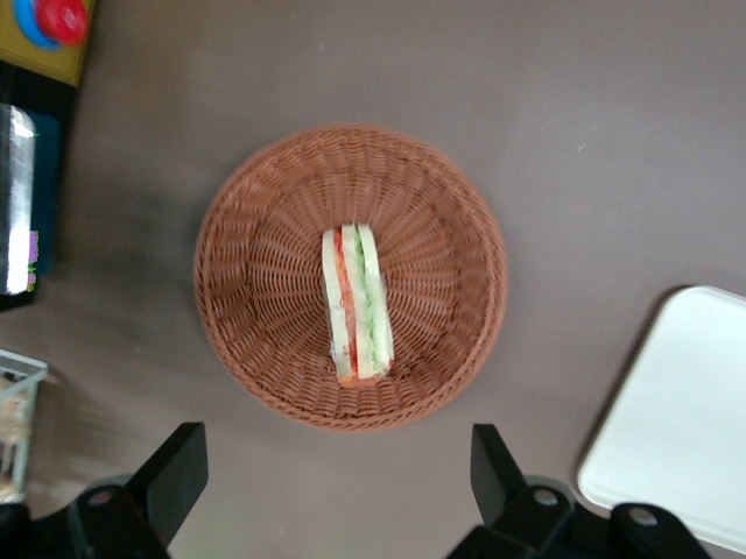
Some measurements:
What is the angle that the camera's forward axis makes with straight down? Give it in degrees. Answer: around 13°
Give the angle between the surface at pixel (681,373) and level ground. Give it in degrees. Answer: around 0°
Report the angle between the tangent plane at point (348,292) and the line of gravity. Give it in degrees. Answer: around 52°
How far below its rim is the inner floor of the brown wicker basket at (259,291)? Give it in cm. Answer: around 4.3 cm
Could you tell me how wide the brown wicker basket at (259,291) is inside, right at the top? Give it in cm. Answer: around 27.5 cm
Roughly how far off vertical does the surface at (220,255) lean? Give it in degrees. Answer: around 34°
